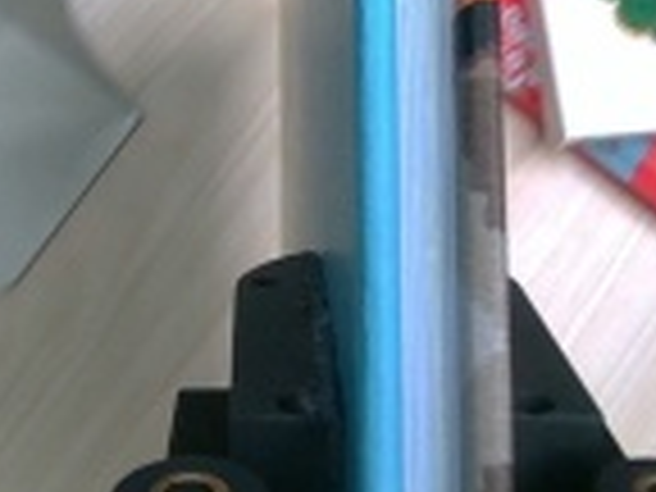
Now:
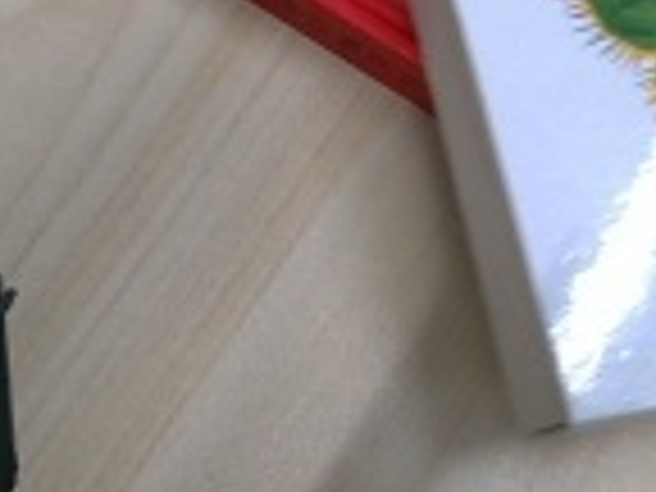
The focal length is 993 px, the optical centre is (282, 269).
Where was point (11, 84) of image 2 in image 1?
[272, 37]
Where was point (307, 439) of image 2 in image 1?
hidden
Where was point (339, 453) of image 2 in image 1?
hidden
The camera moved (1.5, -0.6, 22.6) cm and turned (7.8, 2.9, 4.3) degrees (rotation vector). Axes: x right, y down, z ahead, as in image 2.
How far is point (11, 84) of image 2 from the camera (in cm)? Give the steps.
Same point in image 1: (272, 37)
Lens distortion: small
With the camera's turn undone = (272, 37) rotated by (-7.8, -2.9, -4.3) degrees = (210, 179)
Shift in x = 210 − 11 = 199 px
Pixels from centre = 210 − 282 = -72 px
Depth = (focal length × move right − pixels from centre × move ahead) / shift = (993 × 1.5 − (-72) × 22.6) / 199 = (1489.5 − (-1627.2)) / 199 = 3116.7 / 199 = 15.7 cm
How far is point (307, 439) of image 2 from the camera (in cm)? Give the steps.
Same point in image 1: hidden, so can't triangulate
Depth by eye ≈ 14.7 cm
